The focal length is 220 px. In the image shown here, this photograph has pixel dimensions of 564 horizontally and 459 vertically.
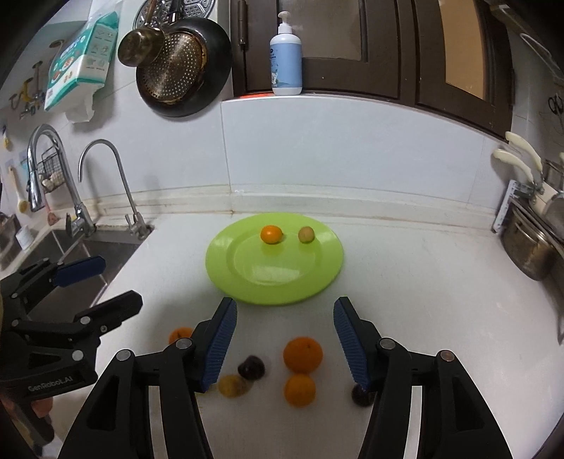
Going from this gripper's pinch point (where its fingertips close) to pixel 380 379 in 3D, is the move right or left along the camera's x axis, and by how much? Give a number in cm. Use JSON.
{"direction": "right", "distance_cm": 3.2}

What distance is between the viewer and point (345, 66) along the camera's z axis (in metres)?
0.327

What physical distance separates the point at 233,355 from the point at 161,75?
481 millimetres

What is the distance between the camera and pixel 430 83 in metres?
0.301

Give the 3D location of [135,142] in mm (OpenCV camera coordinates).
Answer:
(-368, -245, 399)

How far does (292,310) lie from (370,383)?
0.715 ft

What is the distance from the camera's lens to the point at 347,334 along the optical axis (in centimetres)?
9.2

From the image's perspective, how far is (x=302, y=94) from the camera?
1.150 ft

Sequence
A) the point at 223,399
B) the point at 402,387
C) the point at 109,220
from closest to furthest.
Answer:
the point at 402,387 → the point at 223,399 → the point at 109,220

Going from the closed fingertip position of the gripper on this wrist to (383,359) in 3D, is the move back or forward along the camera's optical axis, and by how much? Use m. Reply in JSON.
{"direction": "back", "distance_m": 0.062}

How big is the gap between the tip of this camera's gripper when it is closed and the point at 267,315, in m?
0.151

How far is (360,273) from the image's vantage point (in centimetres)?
32.2

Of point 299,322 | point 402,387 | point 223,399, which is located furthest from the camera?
point 299,322

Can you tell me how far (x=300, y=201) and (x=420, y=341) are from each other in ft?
1.124

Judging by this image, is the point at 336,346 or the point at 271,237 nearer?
the point at 336,346

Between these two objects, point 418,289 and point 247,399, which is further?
point 418,289

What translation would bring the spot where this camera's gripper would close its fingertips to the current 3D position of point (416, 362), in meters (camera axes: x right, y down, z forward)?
(0.050, 0.010, -0.065)

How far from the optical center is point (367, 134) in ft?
1.166

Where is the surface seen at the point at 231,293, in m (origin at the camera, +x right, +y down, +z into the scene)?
(-0.070, 0.067, 0.277)

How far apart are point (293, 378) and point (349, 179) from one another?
37.4cm

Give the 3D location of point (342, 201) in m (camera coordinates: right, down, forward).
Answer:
(0.120, -0.085, 0.436)

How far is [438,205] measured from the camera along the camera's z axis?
0.408 m

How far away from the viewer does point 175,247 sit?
1.264ft

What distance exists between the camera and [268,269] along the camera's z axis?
328 mm

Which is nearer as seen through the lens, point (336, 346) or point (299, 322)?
point (336, 346)

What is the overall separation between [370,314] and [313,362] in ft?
0.374

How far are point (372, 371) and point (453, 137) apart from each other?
0.491 m
